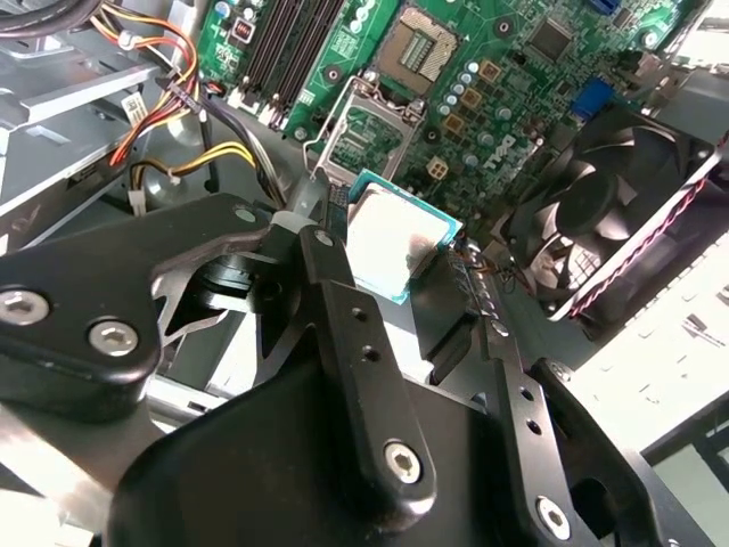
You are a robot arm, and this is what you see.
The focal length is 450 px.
[INFO] nearer to lens (the cpu / the square grey-centred socket): cpu
[INFO] the black fan camera depth (cm): 20.5
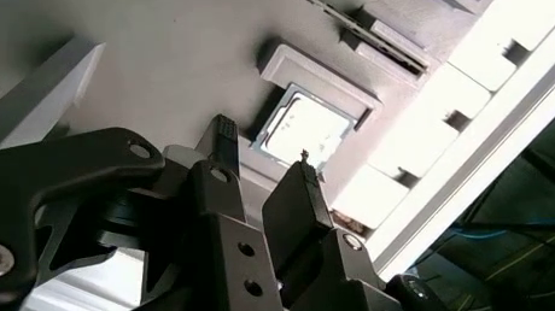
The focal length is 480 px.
[INFO] the cpu camera depth (cm): 22.6
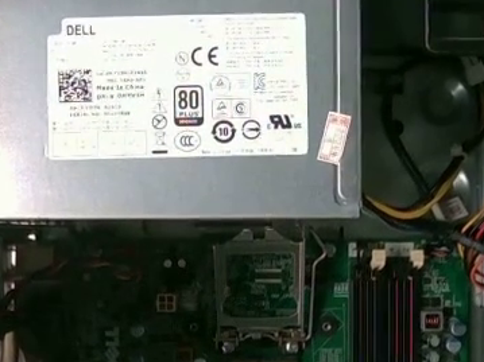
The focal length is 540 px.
[INFO] the power supply label camera depth (cm): 15.9
